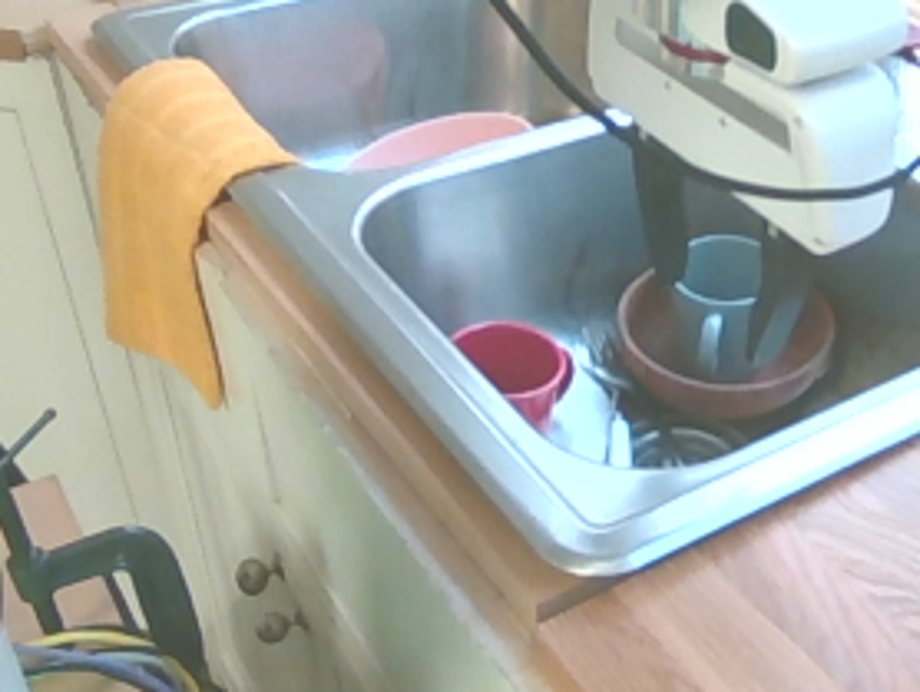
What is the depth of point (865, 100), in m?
0.533
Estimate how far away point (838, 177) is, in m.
0.537
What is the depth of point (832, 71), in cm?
52.0
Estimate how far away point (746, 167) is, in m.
0.590
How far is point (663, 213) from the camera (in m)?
0.688
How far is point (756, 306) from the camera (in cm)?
63.7
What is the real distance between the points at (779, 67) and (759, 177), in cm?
7.3
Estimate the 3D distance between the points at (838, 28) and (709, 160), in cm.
11.4
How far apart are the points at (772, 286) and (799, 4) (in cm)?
14.5
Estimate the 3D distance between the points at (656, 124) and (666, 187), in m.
0.043
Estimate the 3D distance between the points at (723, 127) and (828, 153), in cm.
7.9
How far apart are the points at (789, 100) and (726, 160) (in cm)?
7.5
